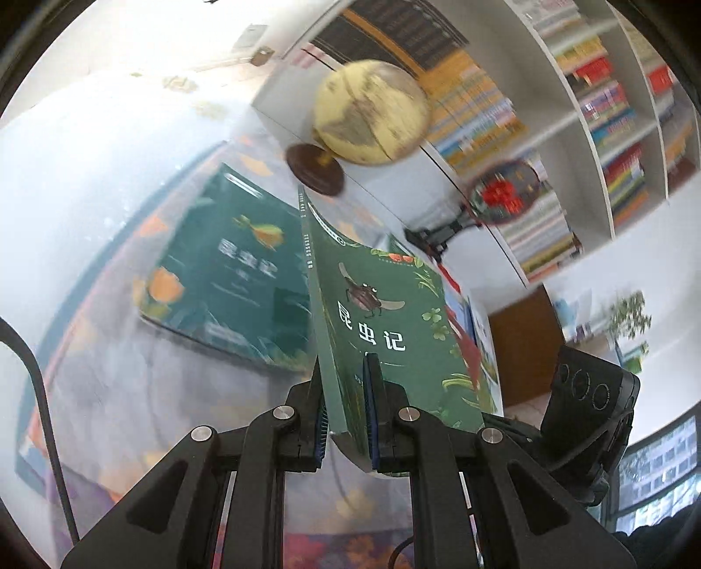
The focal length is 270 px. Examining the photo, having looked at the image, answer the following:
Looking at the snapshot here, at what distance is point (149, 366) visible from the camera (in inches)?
6.62

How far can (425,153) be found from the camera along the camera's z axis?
1.740 feet

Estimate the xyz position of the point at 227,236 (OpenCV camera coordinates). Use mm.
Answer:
(-125, -59, 259)

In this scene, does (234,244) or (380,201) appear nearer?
(234,244)

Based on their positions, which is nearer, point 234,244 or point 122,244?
point 122,244

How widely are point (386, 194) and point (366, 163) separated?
210 millimetres

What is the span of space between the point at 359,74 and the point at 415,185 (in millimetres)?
340

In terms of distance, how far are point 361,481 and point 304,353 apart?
0.539 feet

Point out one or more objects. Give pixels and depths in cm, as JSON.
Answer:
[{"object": "globe", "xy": [370, 112], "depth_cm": 31.4}]

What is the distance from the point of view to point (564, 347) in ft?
0.539

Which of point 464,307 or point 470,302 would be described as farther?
point 470,302

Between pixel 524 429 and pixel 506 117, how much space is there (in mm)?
637

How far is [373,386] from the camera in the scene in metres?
0.092

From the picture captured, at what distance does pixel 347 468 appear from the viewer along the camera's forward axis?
0.249 meters

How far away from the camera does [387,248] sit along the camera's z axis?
51.4cm

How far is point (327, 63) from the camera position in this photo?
0.385m

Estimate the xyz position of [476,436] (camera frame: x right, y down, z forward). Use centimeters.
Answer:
(3.9, 4.3, 6.6)

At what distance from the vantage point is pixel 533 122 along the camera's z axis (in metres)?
0.437
